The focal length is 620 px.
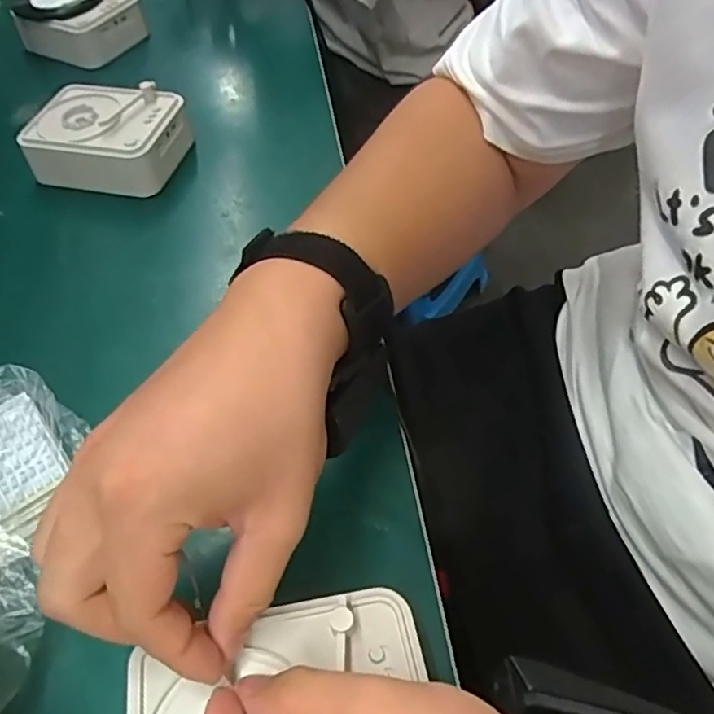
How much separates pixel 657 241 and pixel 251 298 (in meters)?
0.20

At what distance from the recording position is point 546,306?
0.53 metres

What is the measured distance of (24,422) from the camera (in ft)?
1.22

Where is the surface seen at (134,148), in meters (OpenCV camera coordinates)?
(-0.184, -0.172, 0.498)

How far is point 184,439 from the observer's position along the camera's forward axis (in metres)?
0.22

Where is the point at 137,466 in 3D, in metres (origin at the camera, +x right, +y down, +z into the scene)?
(-0.076, 0.037, 0.208)

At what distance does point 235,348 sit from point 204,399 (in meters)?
0.03

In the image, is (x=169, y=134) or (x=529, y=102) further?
(x=169, y=134)

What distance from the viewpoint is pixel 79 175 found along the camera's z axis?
51.8 centimetres

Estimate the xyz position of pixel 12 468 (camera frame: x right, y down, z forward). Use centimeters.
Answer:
(-20.3, 6.6, 35.2)

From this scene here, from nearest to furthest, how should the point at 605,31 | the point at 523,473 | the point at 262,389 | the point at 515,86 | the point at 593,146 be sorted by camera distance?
the point at 262,389 < the point at 605,31 < the point at 515,86 < the point at 593,146 < the point at 523,473

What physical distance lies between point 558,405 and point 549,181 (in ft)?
0.56

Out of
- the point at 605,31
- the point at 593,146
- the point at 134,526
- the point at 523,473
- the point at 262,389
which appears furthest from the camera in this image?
the point at 523,473

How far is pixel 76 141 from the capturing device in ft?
1.66

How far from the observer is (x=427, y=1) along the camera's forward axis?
31.65 inches

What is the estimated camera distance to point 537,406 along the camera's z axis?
0.49 metres

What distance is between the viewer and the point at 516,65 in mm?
322

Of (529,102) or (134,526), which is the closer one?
(134,526)

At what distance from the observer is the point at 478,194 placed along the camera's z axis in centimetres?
36.4

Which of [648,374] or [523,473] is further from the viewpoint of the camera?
[523,473]

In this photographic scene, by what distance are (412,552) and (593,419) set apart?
0.15 meters

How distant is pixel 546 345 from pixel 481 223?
16.3 cm

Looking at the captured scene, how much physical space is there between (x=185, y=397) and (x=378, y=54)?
0.74m
